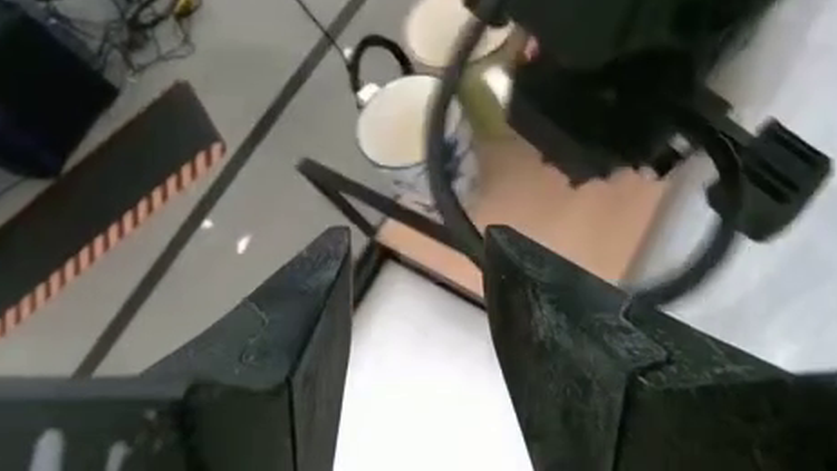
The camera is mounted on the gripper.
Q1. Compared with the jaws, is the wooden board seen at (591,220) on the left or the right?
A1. right

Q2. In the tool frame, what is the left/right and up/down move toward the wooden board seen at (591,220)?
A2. right 155 mm and down 150 mm

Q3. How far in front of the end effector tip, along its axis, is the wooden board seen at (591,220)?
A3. around 312 mm

